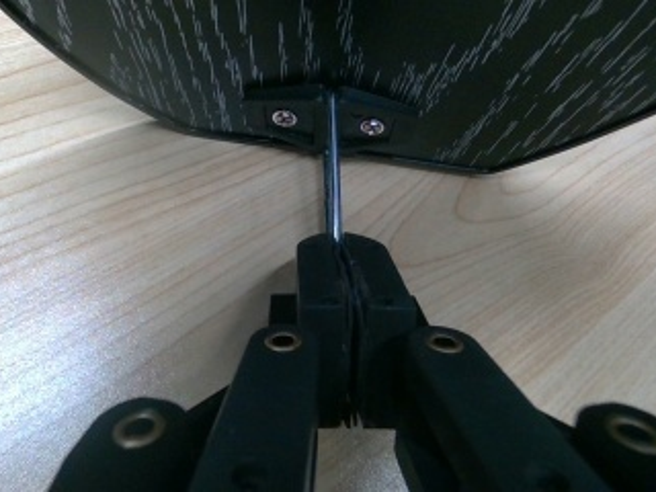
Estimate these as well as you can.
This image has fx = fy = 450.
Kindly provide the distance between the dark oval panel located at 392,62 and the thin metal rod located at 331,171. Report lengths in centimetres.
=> around 2.7 centimetres
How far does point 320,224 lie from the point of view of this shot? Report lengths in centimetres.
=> around 13.0 centimetres
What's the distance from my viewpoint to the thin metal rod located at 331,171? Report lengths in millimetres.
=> around 102 millimetres
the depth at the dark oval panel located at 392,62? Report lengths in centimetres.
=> around 8.6 centimetres
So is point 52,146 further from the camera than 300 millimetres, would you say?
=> no
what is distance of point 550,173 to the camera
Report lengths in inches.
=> around 6.3 inches
